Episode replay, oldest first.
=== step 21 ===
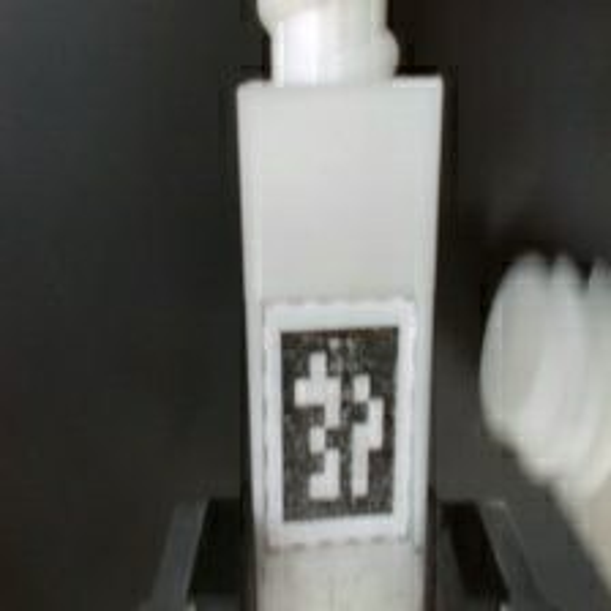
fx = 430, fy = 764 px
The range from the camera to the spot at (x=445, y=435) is 0.11 meters.
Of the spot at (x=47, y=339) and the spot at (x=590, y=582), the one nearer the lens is the spot at (x=47, y=339).
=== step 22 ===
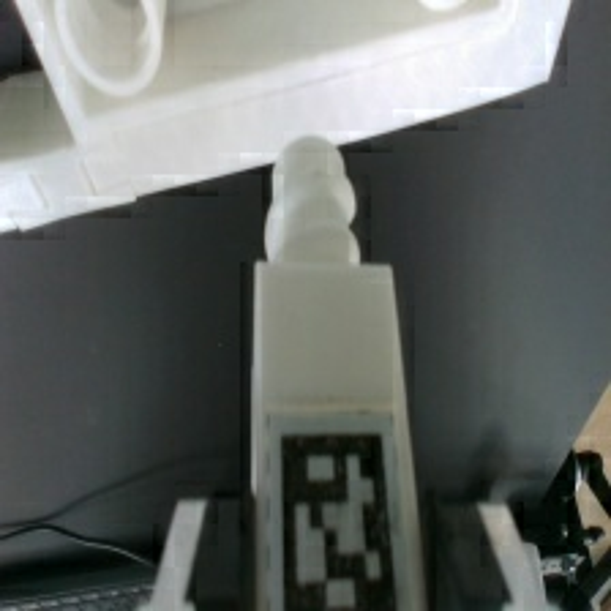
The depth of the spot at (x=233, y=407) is 0.34 meters.
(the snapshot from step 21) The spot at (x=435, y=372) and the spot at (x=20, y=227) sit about 0.09 meters from each other.
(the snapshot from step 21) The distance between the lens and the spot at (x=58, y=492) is 0.10 meters.
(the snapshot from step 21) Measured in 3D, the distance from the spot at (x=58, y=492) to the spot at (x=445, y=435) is 0.09 meters.
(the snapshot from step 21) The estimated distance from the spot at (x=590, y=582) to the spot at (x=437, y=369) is 0.06 meters.
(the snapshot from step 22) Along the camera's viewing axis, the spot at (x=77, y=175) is 0.17 meters out.
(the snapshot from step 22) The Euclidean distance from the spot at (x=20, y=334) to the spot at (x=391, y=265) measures 0.23 meters.
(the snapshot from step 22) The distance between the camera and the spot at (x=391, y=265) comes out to 0.27 meters.
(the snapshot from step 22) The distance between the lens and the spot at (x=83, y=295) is 0.26 meters.
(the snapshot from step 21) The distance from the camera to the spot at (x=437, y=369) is 0.11 meters.
